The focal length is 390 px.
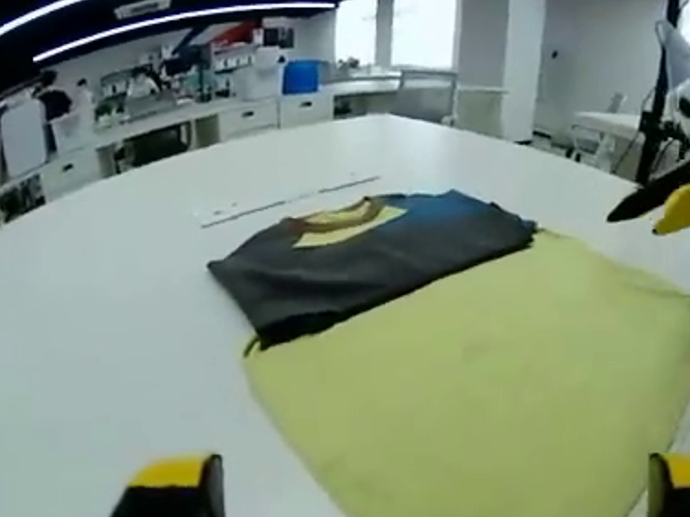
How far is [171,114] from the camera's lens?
2363 millimetres

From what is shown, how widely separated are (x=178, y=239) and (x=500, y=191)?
0.467 meters

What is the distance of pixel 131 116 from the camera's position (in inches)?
119.42

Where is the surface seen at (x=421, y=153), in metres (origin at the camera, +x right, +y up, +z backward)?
(0.150, 0.220, -0.770)

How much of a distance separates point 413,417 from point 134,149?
3428 mm

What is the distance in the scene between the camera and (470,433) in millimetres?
196

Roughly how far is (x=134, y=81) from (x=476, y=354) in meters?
6.420

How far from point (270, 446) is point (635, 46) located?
5386mm

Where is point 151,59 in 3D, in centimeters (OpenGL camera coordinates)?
(-356.1, 346.2, -550.3)

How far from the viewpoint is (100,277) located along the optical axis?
417 mm

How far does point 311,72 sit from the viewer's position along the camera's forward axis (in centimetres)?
256.0

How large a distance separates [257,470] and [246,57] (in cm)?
683.5

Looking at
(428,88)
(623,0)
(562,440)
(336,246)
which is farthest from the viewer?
(623,0)

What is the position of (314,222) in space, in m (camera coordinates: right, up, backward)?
(-0.036, 0.042, -0.456)

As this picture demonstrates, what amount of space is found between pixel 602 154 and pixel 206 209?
2419 millimetres

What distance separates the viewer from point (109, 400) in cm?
24.2

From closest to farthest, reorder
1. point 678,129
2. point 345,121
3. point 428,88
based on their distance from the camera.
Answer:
point 678,129
point 345,121
point 428,88

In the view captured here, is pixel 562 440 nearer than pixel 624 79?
Yes

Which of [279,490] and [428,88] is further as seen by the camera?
[428,88]

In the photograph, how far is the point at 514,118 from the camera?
404.6 cm

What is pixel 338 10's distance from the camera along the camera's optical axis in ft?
21.252

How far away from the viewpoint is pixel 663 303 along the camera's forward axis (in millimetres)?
274

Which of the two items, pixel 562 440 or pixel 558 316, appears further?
pixel 558 316
